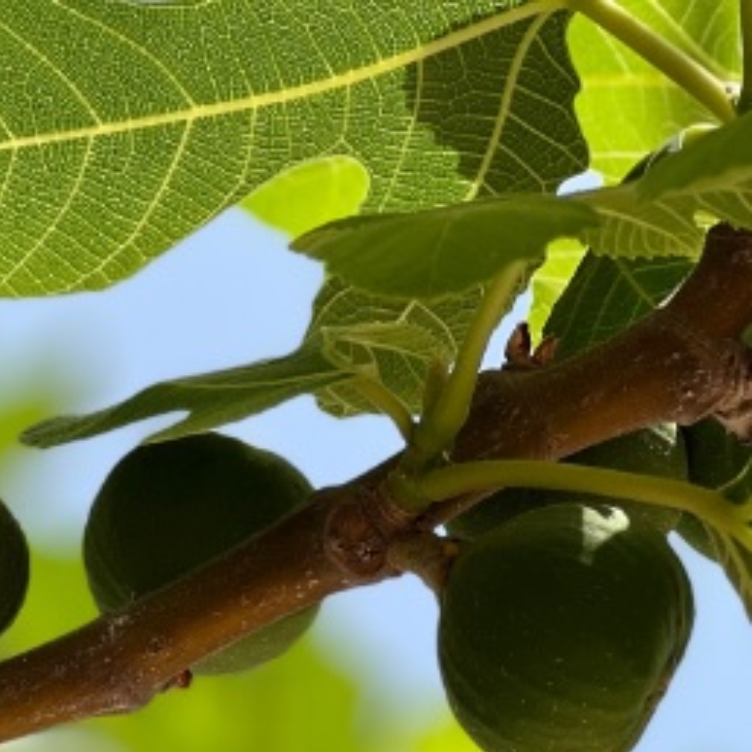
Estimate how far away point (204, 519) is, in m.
0.534
